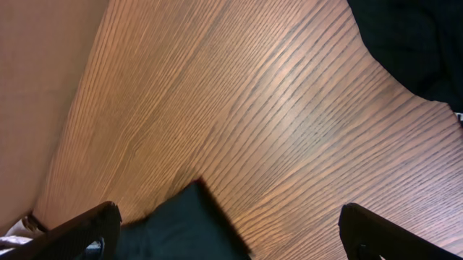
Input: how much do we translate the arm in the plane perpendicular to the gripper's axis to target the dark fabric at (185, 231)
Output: left: 7.9 centimetres, then down: 26.6 centimetres
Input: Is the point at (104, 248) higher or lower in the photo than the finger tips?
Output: lower
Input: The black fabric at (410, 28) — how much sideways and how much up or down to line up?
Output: right: 16.8 centimetres, then up: 6.7 centimetres
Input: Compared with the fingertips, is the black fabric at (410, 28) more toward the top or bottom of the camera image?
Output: top
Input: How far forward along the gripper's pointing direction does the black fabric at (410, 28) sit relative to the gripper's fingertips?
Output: 16.6 centimetres
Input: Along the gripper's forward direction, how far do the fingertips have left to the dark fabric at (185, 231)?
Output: 22.9 centimetres
